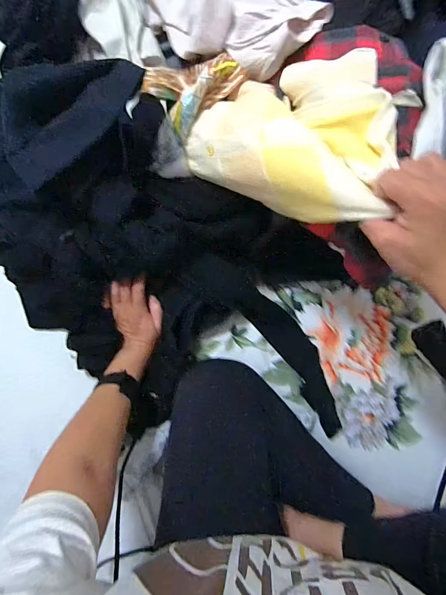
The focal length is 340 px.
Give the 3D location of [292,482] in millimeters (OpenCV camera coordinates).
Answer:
(103, 274, 528)

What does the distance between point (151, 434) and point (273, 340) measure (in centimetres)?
24.1

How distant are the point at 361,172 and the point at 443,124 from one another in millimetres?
81

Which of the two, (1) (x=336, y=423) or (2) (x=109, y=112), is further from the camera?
(1) (x=336, y=423)

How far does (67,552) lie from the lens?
25.0cm

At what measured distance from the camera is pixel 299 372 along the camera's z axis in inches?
22.20

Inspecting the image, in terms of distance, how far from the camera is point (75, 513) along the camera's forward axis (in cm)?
28.9

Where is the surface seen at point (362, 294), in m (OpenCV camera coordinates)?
(0.232, -0.008, 0.573)

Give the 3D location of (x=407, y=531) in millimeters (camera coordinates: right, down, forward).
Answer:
(236, 299, 468)

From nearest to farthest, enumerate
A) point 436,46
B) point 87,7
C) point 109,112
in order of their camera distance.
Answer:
point 436,46 < point 109,112 < point 87,7

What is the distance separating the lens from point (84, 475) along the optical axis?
35.5 centimetres

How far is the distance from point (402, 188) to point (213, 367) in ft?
1.25

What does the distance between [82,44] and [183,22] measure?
17.0 centimetres

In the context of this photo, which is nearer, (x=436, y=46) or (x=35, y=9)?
(x=436, y=46)

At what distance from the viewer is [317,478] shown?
0.53 metres

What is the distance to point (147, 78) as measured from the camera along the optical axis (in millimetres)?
481

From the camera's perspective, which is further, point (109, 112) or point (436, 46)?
point (109, 112)

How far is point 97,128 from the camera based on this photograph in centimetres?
40.6

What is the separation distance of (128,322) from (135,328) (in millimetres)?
15

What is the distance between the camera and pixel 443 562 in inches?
17.13

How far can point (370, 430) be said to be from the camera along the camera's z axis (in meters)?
0.55

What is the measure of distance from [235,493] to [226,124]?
0.50m

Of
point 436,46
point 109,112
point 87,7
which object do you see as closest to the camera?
point 436,46
